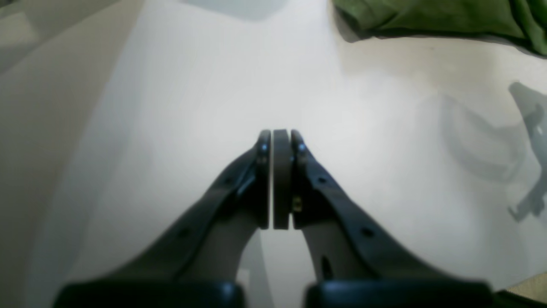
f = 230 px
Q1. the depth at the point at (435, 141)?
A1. 8.3 inches.

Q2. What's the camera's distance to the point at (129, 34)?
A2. 11.0 inches.

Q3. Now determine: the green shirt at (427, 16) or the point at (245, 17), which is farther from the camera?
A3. The point at (245, 17).

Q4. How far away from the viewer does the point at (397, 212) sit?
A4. 8.1 inches.

